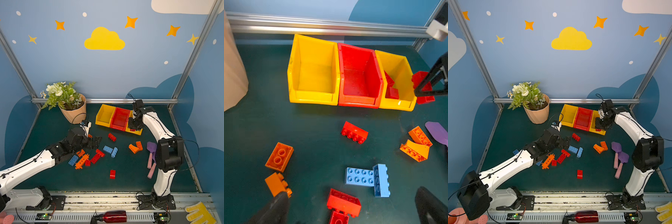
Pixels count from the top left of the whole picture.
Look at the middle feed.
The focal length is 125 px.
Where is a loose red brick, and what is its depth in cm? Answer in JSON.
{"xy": [354, 132], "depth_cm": 31.0}
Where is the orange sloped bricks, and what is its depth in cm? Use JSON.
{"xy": [414, 150], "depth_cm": 32.9}
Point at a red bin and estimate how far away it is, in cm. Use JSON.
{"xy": [357, 102], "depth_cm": 34.7}
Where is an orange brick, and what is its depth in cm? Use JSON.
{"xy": [277, 184], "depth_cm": 22.5}
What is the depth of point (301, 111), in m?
0.335
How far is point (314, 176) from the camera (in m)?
0.273
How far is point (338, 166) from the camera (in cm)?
29.6
